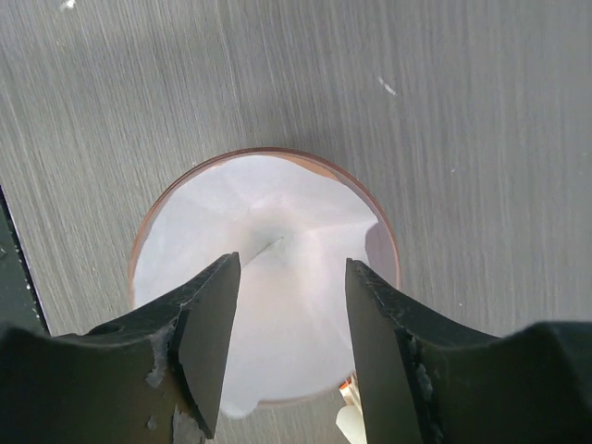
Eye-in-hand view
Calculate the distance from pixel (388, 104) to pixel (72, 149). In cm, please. Pixel (388, 104) and pixel (72, 149) sit about 30.2cm from each other.
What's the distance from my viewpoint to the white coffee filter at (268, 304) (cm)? The white coffee filter at (268, 304) sits 19.3cm from the camera.
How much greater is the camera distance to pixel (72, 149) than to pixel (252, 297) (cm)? How much farther pixel (72, 149) is than pixel (252, 297) from the camera: 13.2cm.
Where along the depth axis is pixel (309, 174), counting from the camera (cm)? From the viewpoint of this photo, pixel (309, 174) is 15.0cm away.
